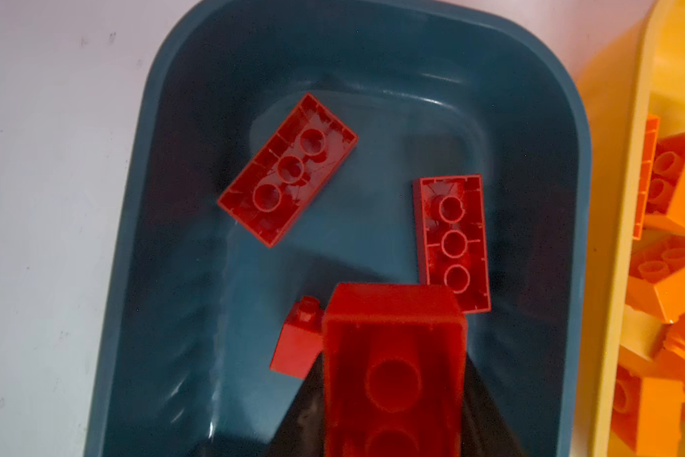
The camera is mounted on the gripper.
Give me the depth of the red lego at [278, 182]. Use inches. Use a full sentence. The distance between the lens and the red lego at [278, 182] is 6.1 inches.
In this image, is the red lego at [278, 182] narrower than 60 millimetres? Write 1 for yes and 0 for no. 1
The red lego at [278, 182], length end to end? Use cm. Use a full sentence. Physically, the red lego at [278, 182] is about 6.4 centimetres in length.
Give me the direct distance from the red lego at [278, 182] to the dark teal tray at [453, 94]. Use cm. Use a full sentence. Measured in 3D, the distance from the red lego at [278, 182] to the dark teal tray at [453, 94] is 9.9 centimetres.
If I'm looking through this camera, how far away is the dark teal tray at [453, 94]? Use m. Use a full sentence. The distance from the camera to the dark teal tray at [453, 94] is 0.178 metres.
